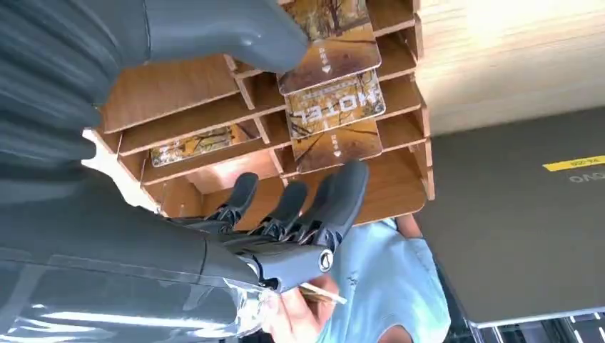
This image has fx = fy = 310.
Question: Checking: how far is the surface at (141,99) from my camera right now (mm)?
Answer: 188

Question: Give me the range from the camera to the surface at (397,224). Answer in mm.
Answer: 880

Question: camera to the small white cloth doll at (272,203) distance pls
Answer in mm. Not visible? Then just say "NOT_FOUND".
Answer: NOT_FOUND

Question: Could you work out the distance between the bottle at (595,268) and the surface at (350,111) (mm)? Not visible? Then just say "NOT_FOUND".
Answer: NOT_FOUND

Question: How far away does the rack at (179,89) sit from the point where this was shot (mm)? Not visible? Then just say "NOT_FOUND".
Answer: 185

